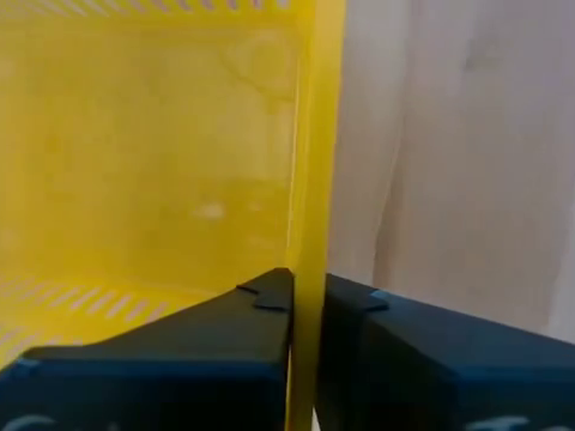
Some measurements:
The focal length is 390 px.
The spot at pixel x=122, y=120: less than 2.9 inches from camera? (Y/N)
N.
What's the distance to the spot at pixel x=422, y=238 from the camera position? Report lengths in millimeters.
125 millimeters.
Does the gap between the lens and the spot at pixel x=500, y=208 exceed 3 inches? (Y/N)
Y.
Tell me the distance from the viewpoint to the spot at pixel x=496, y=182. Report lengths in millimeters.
118 millimeters.
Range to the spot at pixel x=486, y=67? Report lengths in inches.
4.5 inches.
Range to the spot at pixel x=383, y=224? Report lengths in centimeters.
12.8 centimeters.
